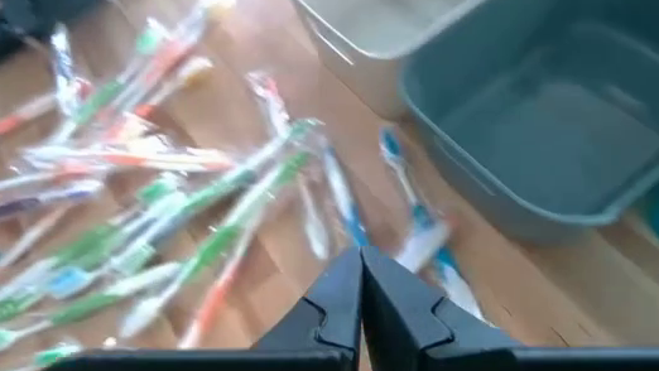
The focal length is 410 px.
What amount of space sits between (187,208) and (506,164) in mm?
239

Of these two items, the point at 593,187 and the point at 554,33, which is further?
the point at 554,33

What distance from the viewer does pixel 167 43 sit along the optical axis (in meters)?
0.421

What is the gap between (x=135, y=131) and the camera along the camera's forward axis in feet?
1.222

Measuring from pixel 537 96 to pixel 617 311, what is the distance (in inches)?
6.18

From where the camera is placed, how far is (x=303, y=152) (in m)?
0.311

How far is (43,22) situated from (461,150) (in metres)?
0.524

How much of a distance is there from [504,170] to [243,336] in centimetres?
21.3

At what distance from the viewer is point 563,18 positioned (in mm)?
312

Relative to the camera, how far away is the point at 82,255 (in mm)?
329

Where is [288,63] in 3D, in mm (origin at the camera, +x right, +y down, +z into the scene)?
(-39, -114, 384)

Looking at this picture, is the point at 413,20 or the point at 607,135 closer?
the point at 607,135

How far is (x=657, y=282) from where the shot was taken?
23.6cm

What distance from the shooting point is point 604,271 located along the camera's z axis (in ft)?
0.801

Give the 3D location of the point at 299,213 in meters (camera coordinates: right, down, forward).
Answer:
(-0.022, 0.021, 0.300)

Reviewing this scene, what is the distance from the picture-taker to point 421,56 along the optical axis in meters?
0.255

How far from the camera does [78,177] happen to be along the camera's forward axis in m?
0.355

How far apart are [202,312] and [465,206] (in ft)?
0.647

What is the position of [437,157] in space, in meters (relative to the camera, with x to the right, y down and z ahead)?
(0.072, -0.019, 0.275)

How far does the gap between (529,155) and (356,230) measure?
0.433 ft

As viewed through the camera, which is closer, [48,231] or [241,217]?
[241,217]

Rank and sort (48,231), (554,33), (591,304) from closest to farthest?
(591,304) < (554,33) < (48,231)

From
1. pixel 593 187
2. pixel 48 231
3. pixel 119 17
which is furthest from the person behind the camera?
pixel 119 17
